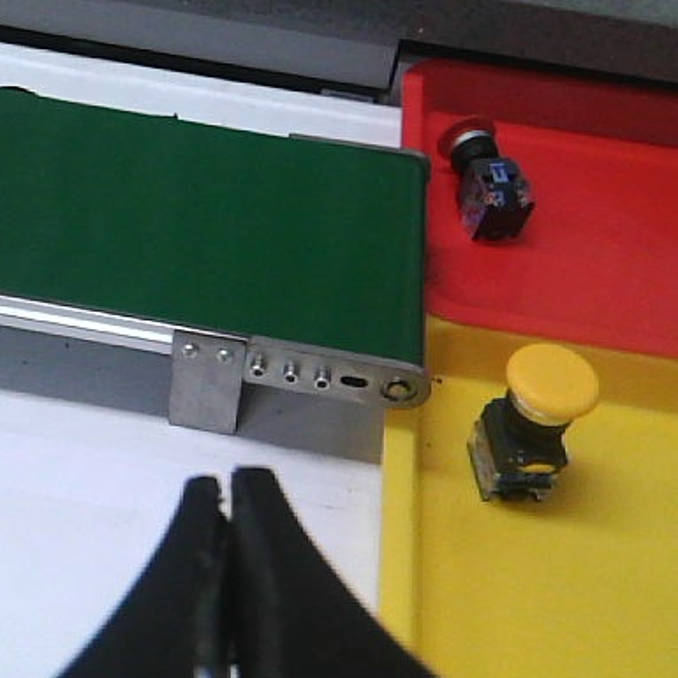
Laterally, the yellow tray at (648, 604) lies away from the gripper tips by 17.9cm right.
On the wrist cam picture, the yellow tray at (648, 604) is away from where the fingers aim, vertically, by 18.1cm down.
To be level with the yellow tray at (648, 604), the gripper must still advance 20.9cm.
